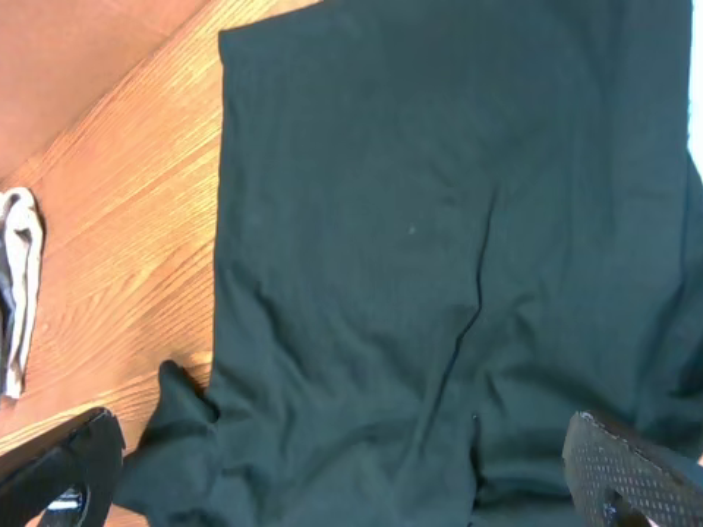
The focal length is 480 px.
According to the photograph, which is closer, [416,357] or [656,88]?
[656,88]

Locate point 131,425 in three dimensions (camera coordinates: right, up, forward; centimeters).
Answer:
(-25.1, -18.4, 53.3)

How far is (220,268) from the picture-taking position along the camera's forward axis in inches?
19.25

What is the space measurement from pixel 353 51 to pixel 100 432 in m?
0.42

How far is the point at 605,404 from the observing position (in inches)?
12.25

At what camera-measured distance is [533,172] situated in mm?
353

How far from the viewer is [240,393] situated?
0.46 metres

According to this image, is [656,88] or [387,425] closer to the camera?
[656,88]

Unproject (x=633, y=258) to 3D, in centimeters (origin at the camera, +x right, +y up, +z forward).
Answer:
(18.5, 0.3, 31.3)

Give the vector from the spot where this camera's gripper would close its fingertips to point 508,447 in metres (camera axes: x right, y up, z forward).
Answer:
(0.112, -0.095, 0.240)

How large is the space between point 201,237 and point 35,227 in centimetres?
30.6

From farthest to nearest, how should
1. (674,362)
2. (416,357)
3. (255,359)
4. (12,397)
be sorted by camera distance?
(12,397) → (255,359) → (416,357) → (674,362)

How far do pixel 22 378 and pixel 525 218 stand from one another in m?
0.68

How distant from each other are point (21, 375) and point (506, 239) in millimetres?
656

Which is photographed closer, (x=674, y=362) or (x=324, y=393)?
(x=674, y=362)

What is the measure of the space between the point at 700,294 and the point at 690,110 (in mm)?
117

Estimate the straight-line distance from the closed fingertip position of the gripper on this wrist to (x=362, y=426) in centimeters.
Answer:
31.9

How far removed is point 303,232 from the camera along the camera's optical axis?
44.5 centimetres

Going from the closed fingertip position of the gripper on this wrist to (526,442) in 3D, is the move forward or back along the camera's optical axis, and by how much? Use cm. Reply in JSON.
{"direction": "forward", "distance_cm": 23.5}

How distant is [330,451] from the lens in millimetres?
408

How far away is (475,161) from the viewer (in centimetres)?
37.5

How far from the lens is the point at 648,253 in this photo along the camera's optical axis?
0.31 meters

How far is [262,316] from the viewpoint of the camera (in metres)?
0.46

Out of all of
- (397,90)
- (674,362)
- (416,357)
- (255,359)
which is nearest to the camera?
(674,362)

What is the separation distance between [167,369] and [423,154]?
33.9 cm

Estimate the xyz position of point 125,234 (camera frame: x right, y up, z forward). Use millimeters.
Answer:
(-275, 35, 569)

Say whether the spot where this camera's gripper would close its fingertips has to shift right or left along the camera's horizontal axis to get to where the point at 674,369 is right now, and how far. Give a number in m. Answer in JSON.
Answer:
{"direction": "right", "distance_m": 0.183}
